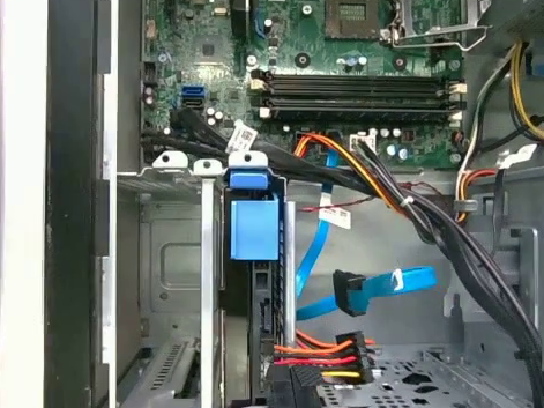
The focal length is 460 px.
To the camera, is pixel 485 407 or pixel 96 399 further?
pixel 485 407

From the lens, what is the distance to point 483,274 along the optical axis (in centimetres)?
25.5

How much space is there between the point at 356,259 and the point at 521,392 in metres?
0.141

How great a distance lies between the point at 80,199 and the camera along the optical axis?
0.597 feet

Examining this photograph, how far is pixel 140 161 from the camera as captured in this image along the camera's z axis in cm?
33.8

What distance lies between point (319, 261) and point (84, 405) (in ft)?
0.713

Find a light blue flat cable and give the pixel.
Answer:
[380, 288]

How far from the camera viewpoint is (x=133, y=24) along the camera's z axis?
307mm

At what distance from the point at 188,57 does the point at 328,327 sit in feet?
0.769

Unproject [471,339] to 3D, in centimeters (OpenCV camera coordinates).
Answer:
(15.0, 10.1, 34.4)

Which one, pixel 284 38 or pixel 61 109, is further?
pixel 284 38

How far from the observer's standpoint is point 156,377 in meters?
0.263

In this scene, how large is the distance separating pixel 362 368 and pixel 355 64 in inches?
9.02

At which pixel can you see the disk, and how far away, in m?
(248,308), 0.207 m

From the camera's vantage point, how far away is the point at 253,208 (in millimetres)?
202

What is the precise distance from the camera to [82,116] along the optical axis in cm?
18.3

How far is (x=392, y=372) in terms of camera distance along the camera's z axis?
12.95 inches

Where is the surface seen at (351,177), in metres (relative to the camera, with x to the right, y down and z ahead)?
(0.052, -0.017, 0.300)

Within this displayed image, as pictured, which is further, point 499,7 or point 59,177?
point 499,7
